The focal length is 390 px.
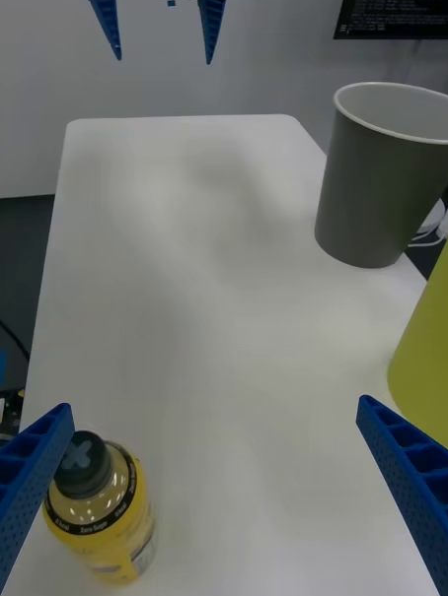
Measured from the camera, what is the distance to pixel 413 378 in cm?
43.1

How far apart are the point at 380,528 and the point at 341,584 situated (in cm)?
6.5

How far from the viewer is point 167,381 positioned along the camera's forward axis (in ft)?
1.54

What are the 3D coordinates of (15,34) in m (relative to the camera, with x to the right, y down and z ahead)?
(-0.804, -1.016, 1.465)

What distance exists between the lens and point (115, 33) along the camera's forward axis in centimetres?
43.8

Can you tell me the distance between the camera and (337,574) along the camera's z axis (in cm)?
34.6

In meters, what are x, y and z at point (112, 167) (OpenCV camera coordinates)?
(-0.235, -0.275, 0.814)

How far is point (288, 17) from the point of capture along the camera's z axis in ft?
5.42

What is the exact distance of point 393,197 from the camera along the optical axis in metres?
0.53

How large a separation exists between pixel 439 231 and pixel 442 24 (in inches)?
36.15

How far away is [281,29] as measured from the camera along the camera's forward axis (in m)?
1.68

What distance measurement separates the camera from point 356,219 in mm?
583

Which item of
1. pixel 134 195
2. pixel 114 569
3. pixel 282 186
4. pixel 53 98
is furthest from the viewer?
pixel 53 98

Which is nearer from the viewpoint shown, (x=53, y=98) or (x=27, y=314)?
(x=27, y=314)

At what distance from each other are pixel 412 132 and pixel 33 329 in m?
1.34

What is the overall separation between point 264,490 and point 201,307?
25.8 centimetres

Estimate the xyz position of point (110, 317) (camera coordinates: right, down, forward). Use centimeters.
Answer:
(-15.7, 2.7, 53.0)

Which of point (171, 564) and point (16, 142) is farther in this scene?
point (16, 142)

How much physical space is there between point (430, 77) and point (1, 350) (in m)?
2.39

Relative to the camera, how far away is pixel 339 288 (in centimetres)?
61.0

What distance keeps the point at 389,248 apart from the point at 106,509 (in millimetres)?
550

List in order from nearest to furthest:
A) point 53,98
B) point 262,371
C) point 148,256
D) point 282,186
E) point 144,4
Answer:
point 262,371 → point 148,256 → point 282,186 → point 144,4 → point 53,98

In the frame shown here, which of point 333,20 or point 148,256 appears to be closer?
point 148,256
